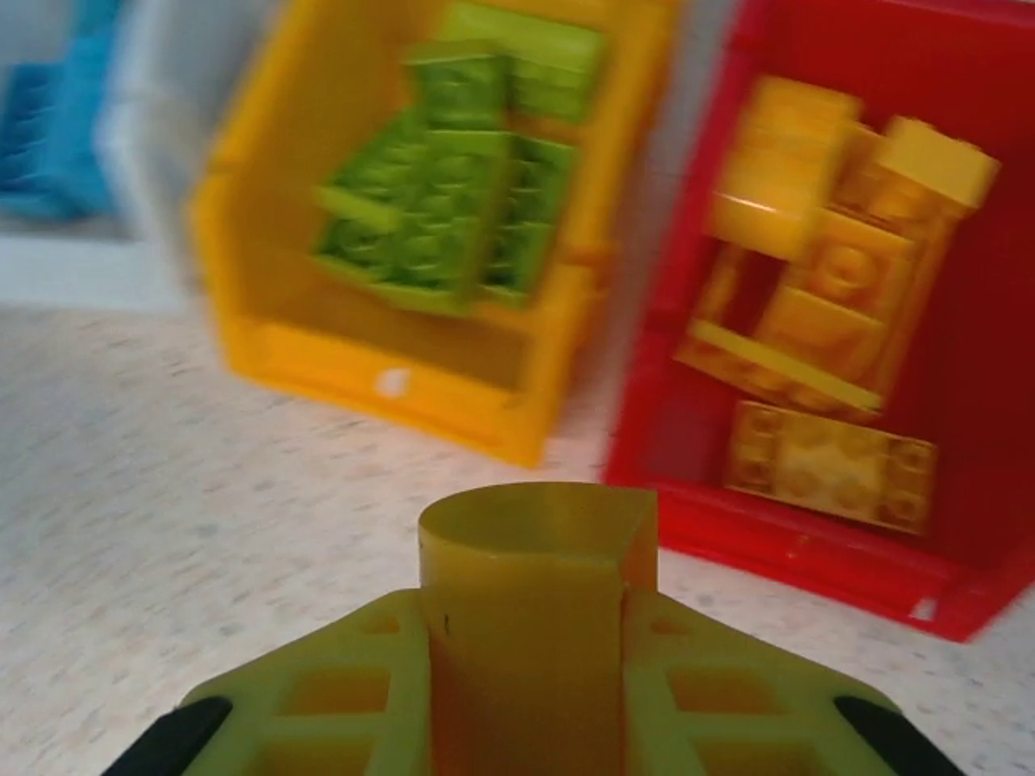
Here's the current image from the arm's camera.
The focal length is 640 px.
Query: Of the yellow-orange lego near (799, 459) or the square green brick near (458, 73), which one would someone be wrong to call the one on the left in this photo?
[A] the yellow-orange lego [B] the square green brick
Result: A
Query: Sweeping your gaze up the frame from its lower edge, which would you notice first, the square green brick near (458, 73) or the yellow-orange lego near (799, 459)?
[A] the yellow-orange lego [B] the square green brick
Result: A
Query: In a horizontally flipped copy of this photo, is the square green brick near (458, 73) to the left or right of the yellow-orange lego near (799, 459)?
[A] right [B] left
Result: A
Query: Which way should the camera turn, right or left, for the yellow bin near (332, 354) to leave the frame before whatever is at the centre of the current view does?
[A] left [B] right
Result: B
